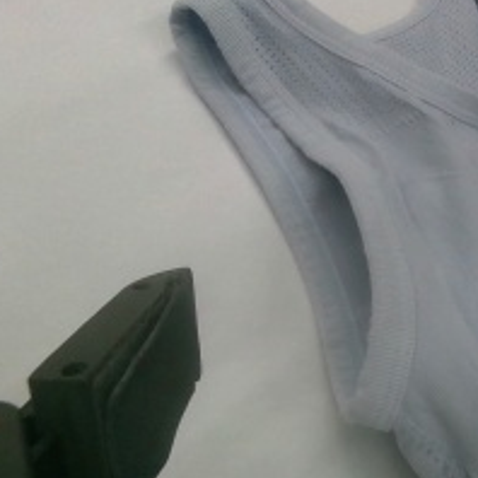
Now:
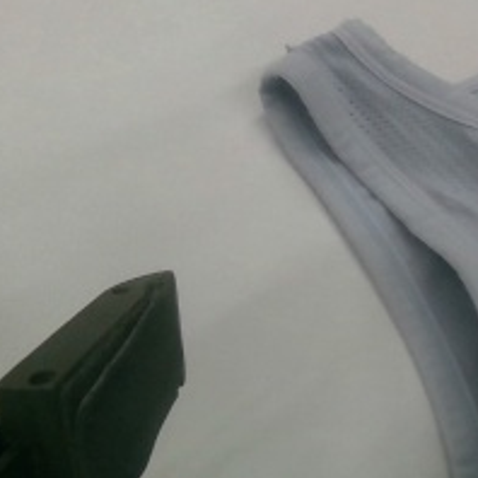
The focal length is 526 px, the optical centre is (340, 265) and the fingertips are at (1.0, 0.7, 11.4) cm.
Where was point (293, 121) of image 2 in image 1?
[201, 53]
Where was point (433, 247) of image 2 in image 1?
[325, 168]
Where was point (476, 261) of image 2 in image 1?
[360, 180]
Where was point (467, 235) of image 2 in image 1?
[354, 158]
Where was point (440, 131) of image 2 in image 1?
[336, 69]
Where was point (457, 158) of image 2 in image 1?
[350, 93]
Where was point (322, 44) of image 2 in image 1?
out of view
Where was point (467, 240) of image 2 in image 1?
[354, 162]
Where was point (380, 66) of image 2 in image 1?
[283, 6]
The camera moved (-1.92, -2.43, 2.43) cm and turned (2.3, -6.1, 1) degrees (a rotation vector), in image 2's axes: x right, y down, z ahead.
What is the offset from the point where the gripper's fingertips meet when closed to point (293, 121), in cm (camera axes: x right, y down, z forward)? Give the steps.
Match in image 1: (201, 53)
Lens distortion: small
With the camera's turn undone = (201, 53) rotated by (-2.3, 6.1, -1) degrees = (258, 83)
Disparity in y = 83 - 121 = -38 px
Pixels from centre = 83 - 265 = -182 px
Depth = (focal length × move down - pixels from centre × move ahead) / disparity = (526 × (-2.43) - (-182) × 2.43) / (-38) = (-1278.18 - (-442.26)) / (-38) = -835.92 / (-38) = 22.0 cm
Right of the camera = (x - centre x) × depth / focal length = (293 - 340) × 22.0 / 526 = -2.0 cm
Down from the camera = (y - centre y) × depth / focal length = (121 - 265) × 22.0 / 526 = -6.0 cm
From the fingertips = (right, down, depth) - fingertips = (-2.0, -6.0, 22.0) - (1.0, 0.7, 11.4) = (-3.0, -6.7, 10.6) cm
If I closed now, would that point be between the fingertips? no
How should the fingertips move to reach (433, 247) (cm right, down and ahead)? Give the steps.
Match in image 1: (325, 168)
Lens distortion: small
With the camera's turn undone = (325, 168) rotated by (-2.3, 6.1, -1) degrees = (380, 189)
Disparity in y = 189 - 247 = -58 px
Pixels from centre = 189 - 265 = -76 px
Depth = (focal length × move down - pixels from centre × move ahead) / disparity = (526 × (-2.43) - (-76) × 2.43) / (-58) = (-1278.18 - (-184.68)) / (-58) = -1093.5 / (-58) = 18.9 cm
Right of the camera = (x - centre x) × depth / focal length = (433 - 340) × 18.9 / 526 = 3.3 cm
Down from the camera = (y - centre y) × depth / focal length = (247 - 265) × 18.9 / 526 = -0.6 cm
From the fingertips = (right, down, depth) - fingertips = (3.3, -0.6, 18.9) - (1.0, 0.7, 11.4) = (2.3, -1.3, 7.5) cm
If I closed now, would that point be between the fingertips? no
